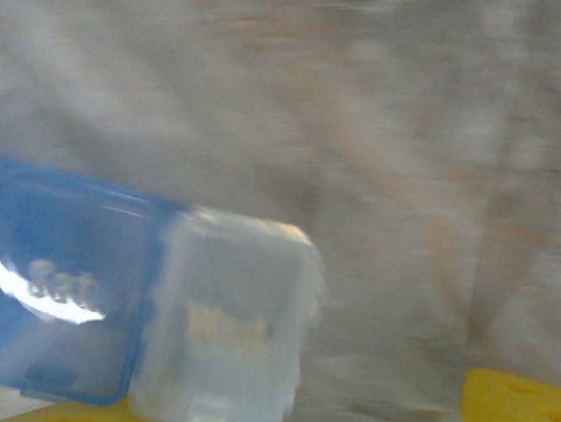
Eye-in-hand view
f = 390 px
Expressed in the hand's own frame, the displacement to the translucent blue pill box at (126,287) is 4.0 cm to the left, 2.9 cm up and 0.1 cm back.
